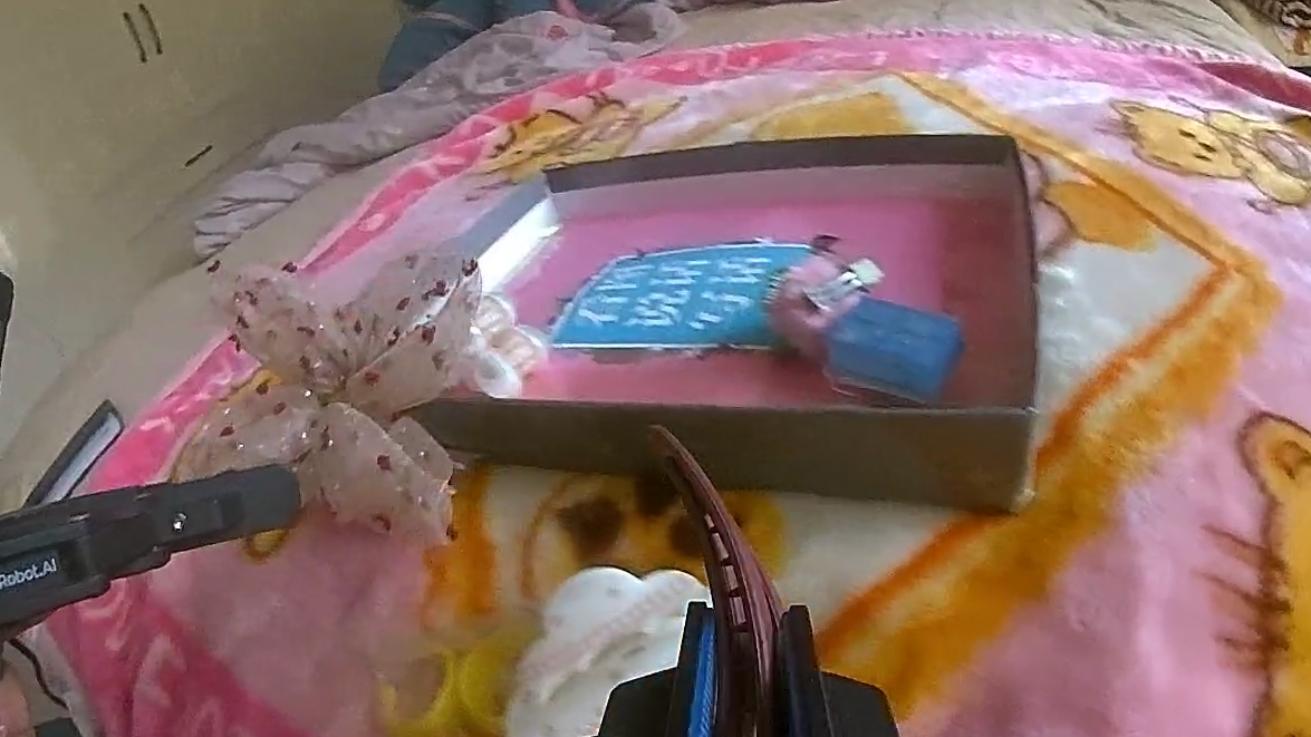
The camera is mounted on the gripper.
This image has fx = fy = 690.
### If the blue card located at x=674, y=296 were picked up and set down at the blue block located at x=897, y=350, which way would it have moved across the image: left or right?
right

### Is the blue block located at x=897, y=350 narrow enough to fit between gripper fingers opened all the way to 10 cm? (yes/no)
yes

